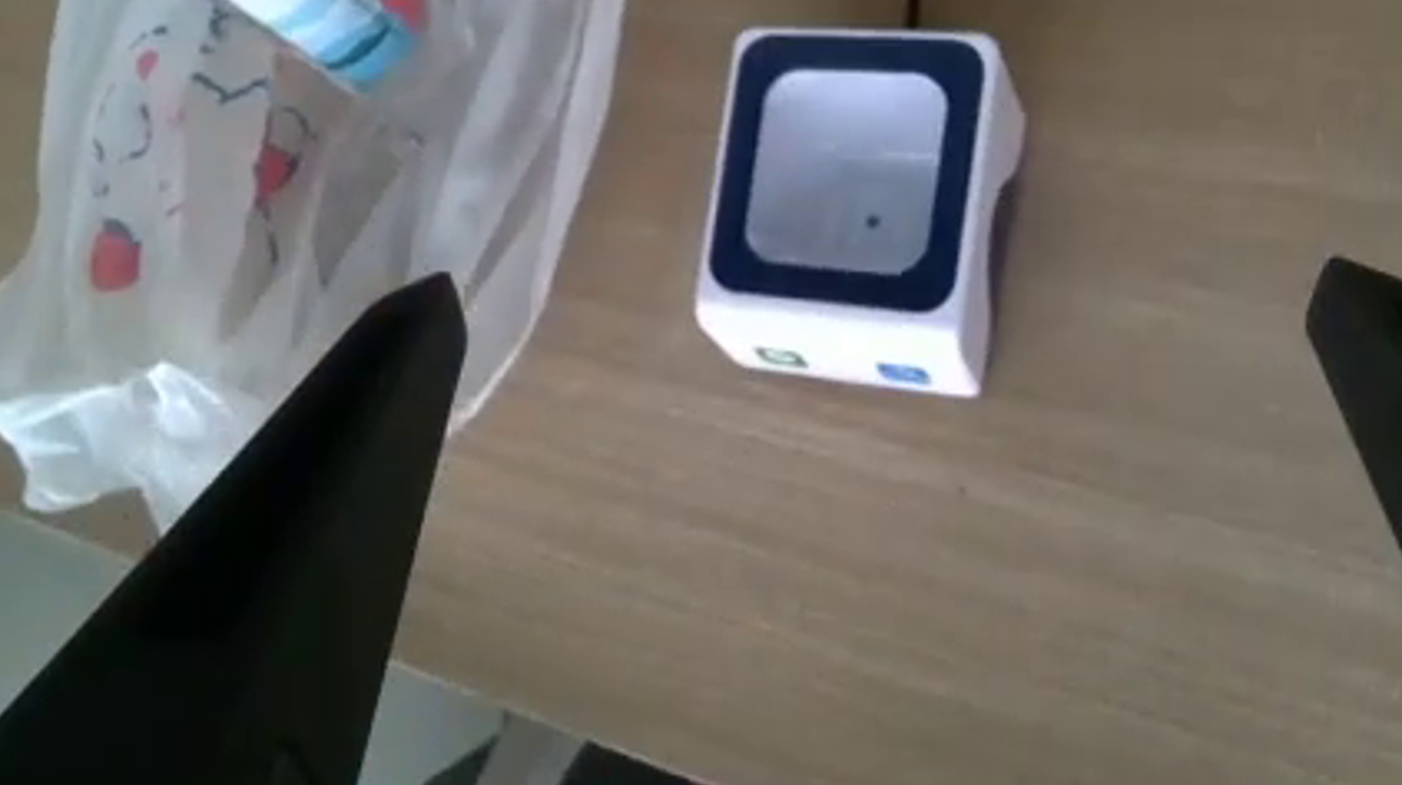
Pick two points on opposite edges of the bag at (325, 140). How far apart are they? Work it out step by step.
Actual size ~ 19.6 cm
Opposite edges: (51, 62), (571, 210)
Size in the image = sqrt((571 - 51)**2 + (210 - 62)**2) = 541 px
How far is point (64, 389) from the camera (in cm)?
35.6
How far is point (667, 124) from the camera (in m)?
0.462
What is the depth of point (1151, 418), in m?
0.379
